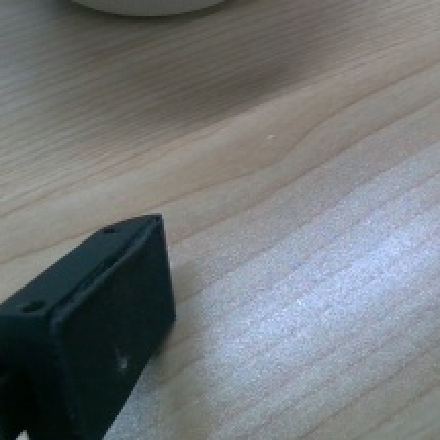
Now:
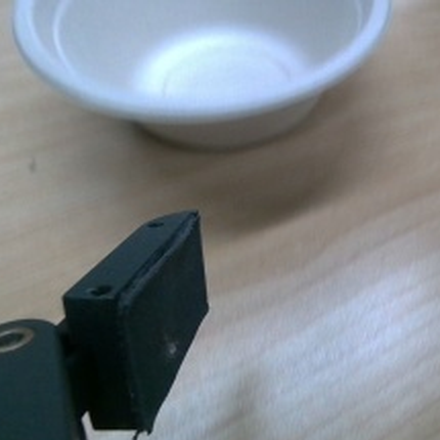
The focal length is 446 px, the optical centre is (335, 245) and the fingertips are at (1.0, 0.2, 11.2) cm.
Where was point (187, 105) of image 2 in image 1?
out of view
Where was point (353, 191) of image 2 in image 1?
[339, 63]
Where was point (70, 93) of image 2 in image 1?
out of view
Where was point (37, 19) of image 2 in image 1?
out of view
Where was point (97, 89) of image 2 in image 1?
out of view
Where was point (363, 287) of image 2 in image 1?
[356, 185]
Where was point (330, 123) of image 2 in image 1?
out of view
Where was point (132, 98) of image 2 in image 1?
out of view
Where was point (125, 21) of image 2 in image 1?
out of view
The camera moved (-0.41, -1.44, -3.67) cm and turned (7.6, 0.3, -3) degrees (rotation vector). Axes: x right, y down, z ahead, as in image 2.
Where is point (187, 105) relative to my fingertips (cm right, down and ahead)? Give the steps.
In image 1: out of view, so can't triangulate
Depth by eye ≈ 12.9 cm
Right of the camera = (x - centre x) * depth / focal length = (187 - 335) * 12.9 / 446 = -4.3 cm
Down from the camera = (y - centre y) * depth / focal length = (105 - 245) * 12.9 / 446 = -4.0 cm
From the fingertips = (right, down, depth) - fingertips = (-4.3, -4.0, 12.9) - (1.0, 0.2, 11.2) = (-5.3, -4.2, 1.7) cm
Between the fingers? no
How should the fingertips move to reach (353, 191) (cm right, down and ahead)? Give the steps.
In image 1: (339, 63)
Lens distortion: small
With the camera's turn undone = (339, 63) rotated by (-7.6, -0.3, 3) degrees = (344, 129)
Parallax in y = 129 - 191 = -62 px
Pixels from centre = 129 - 245 = -116 px
Depth = (focal length * move down - pixels from centre * move ahead) / parallax = (446 * (-1.44) - (-116) * (-3.67)) / (-62) = (-642.24 - 425.72) / (-62) = -1067.96 / (-62) = 17.2 cm
Right of the camera = (x - centre x) * depth / focal length = (353 - 335) * 17.2 / 446 = 0.7 cm
Down from the camera = (y - centre y) * depth / focal length = (191 - 245) * 17.2 / 446 = -2.1 cm
From the fingertips = (right, down, depth) - fingertips = (0.7, -2.1, 17.2) - (1.0, 0.2, 11.2) = (-0.3, -2.3, 6.0) cm
Between the fingers? no
